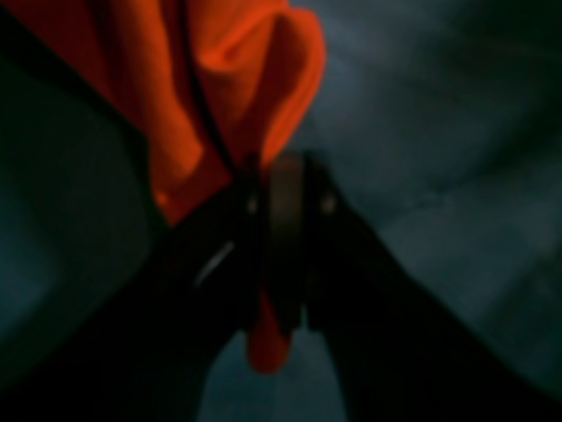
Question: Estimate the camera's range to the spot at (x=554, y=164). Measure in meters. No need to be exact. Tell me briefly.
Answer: Relative to the camera, the spot at (x=554, y=164) sits at a depth of 0.17 meters.

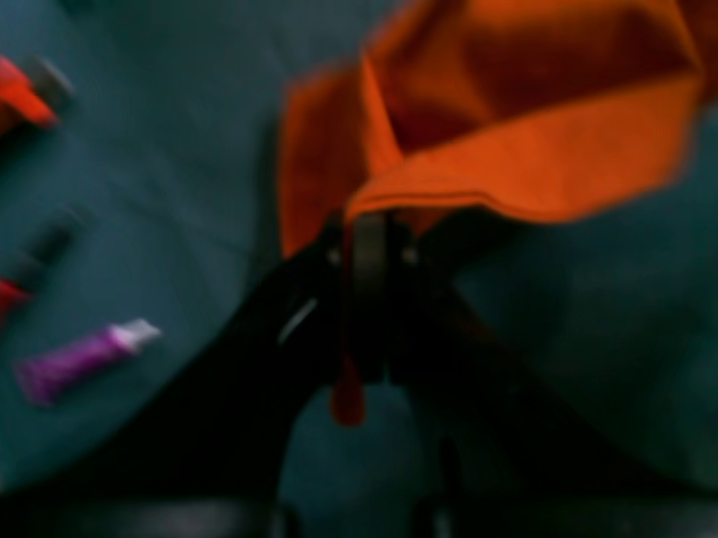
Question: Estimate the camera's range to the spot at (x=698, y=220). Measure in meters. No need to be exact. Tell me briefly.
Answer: Relative to the camera, the spot at (x=698, y=220) sits at a depth of 0.25 meters.

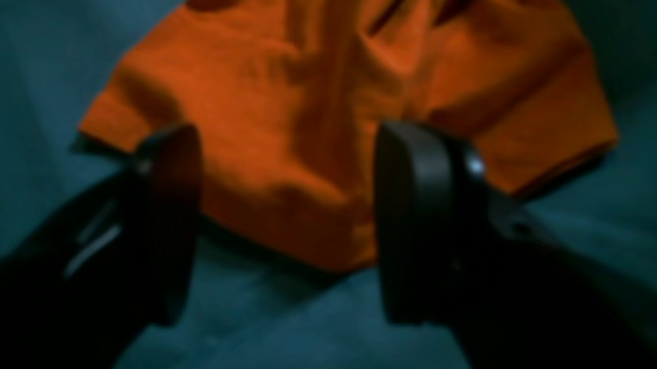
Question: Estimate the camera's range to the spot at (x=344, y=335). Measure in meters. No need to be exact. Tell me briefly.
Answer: Relative to the camera, the spot at (x=344, y=335) sits at a depth of 0.17 meters.

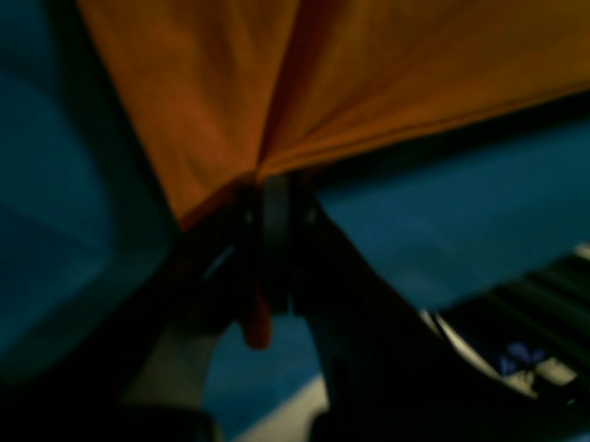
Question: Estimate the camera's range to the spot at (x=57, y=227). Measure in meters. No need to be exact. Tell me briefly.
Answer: Relative to the camera, the spot at (x=57, y=227) sits at a depth of 0.10 meters.

